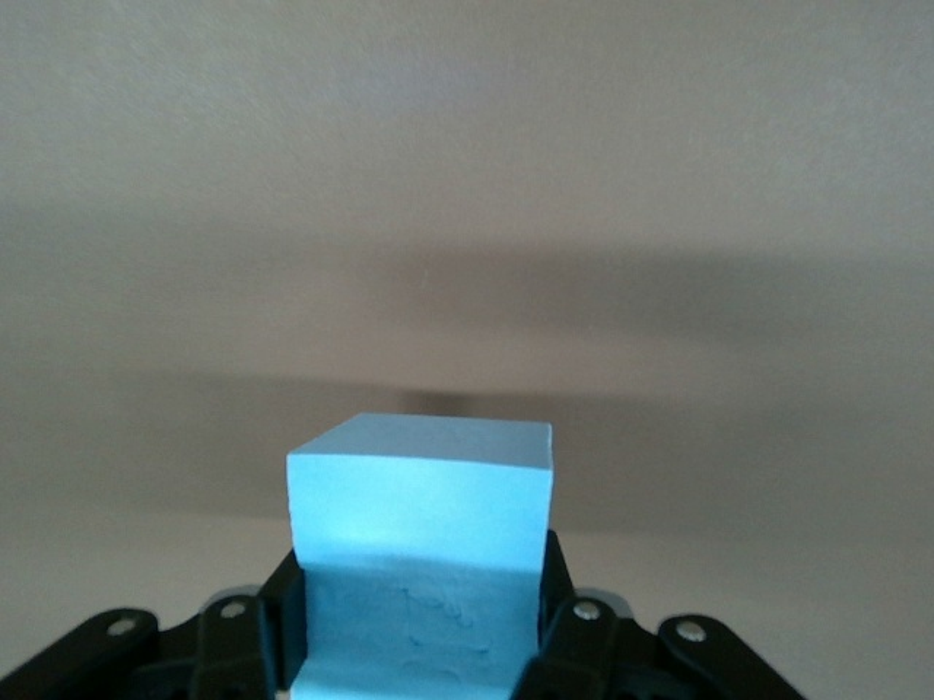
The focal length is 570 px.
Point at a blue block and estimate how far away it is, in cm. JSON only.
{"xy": [419, 511], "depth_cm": 12.5}
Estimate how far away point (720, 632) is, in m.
0.105
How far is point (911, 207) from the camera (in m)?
0.203
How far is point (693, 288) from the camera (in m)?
0.212
